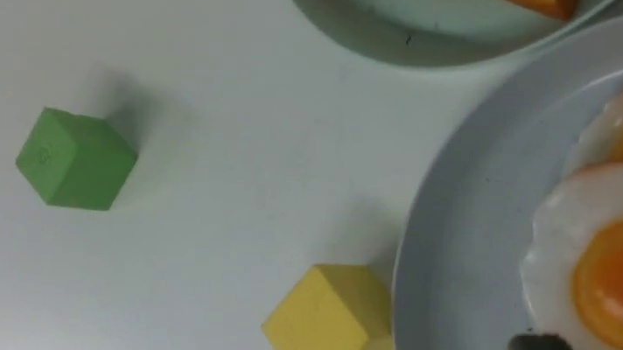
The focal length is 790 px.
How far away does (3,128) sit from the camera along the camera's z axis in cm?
46.1

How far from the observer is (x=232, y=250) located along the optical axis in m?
0.350

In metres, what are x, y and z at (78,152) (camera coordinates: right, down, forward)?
(-0.106, -0.010, 0.366)

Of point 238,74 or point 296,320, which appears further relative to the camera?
point 238,74

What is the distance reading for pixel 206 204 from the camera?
1.190 feet

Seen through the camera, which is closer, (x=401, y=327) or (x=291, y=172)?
(x=401, y=327)

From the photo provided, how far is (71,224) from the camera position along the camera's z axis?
41.7 cm

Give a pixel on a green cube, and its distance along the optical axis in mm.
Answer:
[76,158], 368 mm

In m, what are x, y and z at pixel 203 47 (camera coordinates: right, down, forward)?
(-0.050, -0.059, 0.375)

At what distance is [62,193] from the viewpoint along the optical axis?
0.375 meters

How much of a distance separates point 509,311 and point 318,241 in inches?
3.44

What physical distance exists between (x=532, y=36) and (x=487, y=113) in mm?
31

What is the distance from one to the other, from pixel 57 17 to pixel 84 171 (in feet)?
0.370

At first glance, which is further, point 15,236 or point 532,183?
point 15,236

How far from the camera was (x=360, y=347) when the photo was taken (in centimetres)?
26.6

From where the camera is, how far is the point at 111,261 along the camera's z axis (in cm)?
39.5

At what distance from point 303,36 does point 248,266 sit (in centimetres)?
10.2

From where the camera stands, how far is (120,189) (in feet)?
1.303
